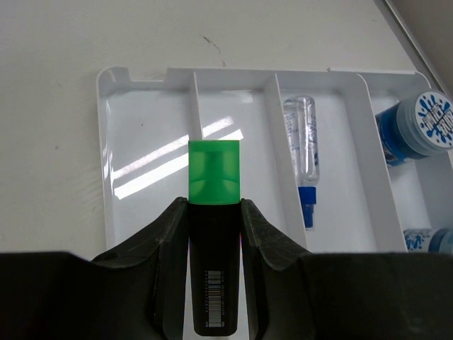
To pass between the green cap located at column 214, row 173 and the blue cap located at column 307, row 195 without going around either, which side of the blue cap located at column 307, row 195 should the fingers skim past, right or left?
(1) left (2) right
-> 1
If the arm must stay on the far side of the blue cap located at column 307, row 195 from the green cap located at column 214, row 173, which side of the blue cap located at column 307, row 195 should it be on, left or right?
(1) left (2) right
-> 2
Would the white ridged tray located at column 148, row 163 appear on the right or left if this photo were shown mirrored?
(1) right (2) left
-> 1
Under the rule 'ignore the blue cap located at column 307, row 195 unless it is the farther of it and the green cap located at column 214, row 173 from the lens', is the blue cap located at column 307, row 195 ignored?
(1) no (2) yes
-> 1
